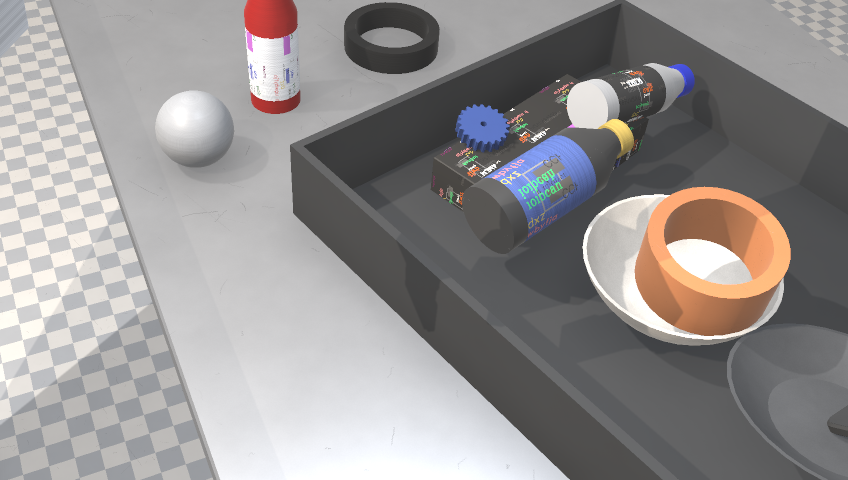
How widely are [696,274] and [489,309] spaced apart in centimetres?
17.4

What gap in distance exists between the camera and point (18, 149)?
7.082ft

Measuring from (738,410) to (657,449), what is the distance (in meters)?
0.07

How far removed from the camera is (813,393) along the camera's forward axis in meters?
0.65

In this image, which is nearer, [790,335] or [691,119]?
[790,335]

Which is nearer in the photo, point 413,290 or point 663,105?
point 413,290

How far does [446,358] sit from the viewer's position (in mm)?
683

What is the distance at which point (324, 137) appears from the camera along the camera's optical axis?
74.4 cm

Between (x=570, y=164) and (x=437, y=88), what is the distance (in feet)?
0.52

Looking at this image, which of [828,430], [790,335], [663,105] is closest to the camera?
[828,430]

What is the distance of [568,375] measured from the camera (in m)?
0.68

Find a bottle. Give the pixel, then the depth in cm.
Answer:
[628,94], 78.9 cm

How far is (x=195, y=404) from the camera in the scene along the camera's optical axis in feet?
2.11

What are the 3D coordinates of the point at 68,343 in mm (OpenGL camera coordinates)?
(-680, -198, -1770)

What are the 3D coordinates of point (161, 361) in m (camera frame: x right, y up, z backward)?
(-0.497, -0.230, -1.753)

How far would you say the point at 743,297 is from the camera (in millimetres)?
619

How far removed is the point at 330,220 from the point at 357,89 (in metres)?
0.23

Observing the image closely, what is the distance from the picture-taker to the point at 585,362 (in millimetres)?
688
